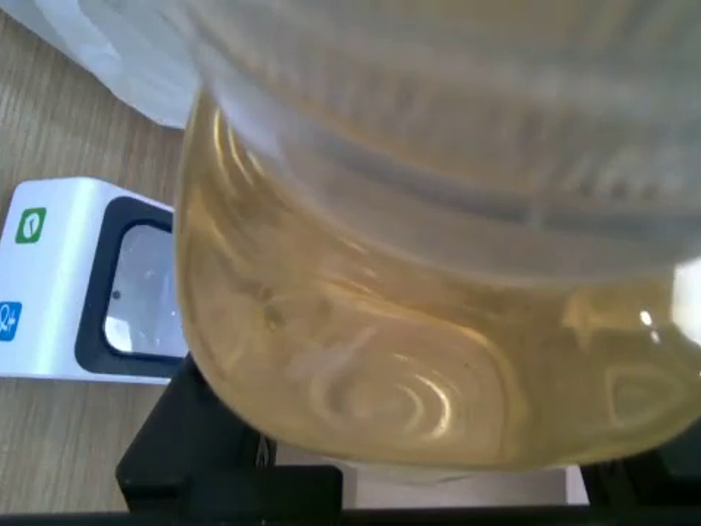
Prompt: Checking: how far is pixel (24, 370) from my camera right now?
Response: 19.9 centimetres

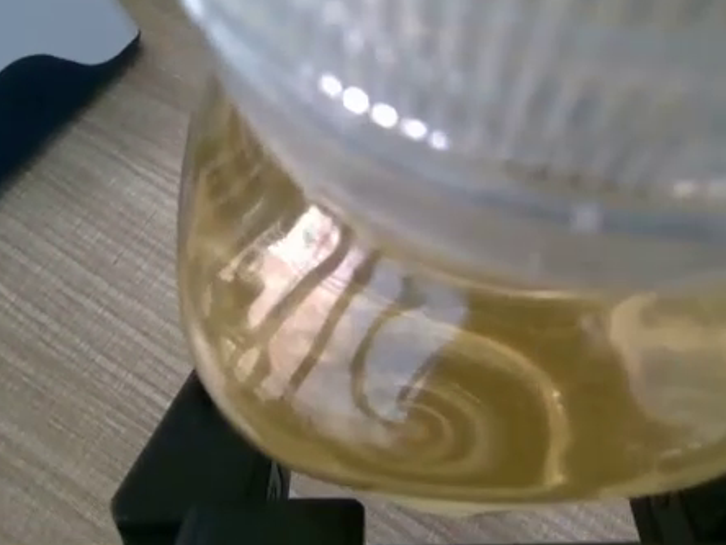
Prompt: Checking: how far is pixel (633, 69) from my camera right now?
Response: 20.0 centimetres

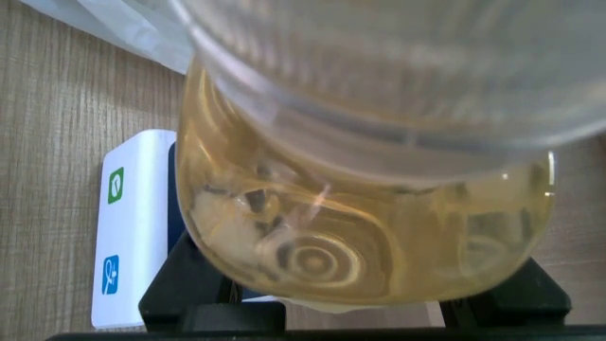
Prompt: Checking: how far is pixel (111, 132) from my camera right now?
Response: 18.8 centimetres

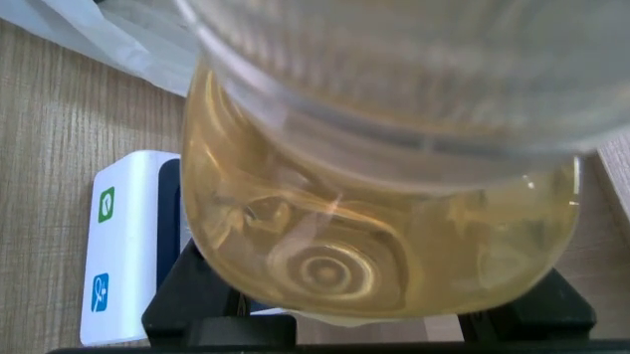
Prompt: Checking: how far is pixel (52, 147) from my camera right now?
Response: 17.9 centimetres

